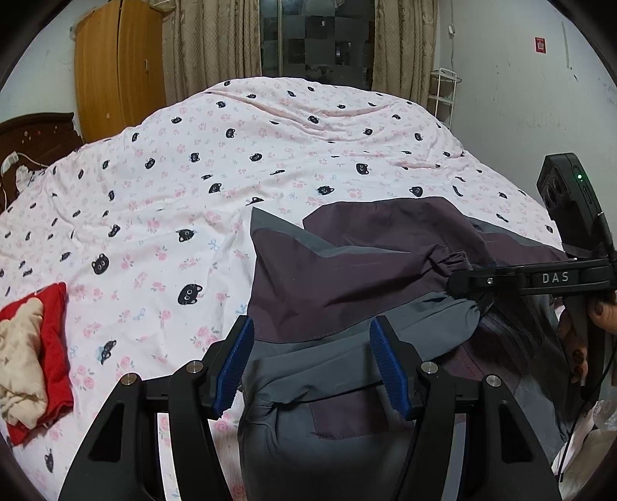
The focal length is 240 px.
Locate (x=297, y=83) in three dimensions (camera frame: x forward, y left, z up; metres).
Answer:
(0.648, 0.040, 0.611)

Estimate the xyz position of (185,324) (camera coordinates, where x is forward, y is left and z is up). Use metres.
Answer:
(0.196, 0.116, -0.059)

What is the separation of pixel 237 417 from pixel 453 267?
0.211 metres

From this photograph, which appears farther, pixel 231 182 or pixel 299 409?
pixel 231 182

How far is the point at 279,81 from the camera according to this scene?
0.615 m

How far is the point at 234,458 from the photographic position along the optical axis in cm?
11.1

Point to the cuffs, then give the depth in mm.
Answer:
(458, 262), 184 mm

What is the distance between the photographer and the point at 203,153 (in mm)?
548

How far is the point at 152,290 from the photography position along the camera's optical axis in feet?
0.758

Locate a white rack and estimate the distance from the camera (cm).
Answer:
[444,96], 138.7 cm

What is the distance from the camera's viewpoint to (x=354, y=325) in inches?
5.89

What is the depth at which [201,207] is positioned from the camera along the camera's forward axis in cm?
36.6

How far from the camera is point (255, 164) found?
1.720 feet

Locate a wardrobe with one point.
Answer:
(116, 69)

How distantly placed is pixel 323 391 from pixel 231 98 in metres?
0.778

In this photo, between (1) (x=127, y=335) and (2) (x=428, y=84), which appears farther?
(2) (x=428, y=84)

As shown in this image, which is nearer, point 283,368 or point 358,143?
point 283,368

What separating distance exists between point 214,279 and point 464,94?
84.33 inches

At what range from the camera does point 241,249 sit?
277 millimetres

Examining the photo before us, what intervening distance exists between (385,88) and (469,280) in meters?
2.066
